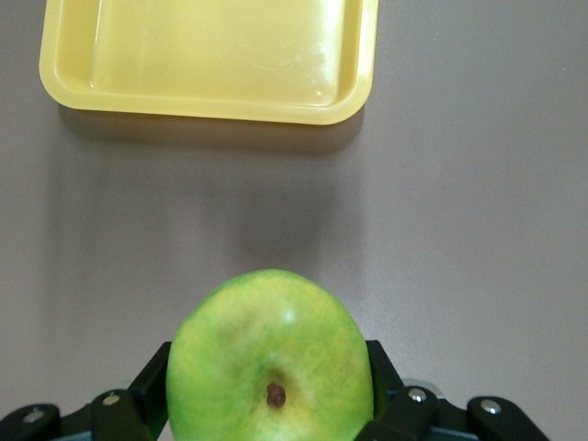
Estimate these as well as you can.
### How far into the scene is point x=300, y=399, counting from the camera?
10.8 centimeters

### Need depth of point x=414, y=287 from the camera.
28.0 centimeters

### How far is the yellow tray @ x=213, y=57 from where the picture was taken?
29.8 centimeters

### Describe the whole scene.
A green apple-like fruit sits at the bottom of the view, between the black jaws of a gripper. Above it is part of a yellow tray with rounded corners. Both are seen against a plain grey surface.

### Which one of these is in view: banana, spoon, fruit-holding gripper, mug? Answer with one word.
Gripper

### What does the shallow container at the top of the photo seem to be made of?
It seems to be made of smooth, shiny plastic.

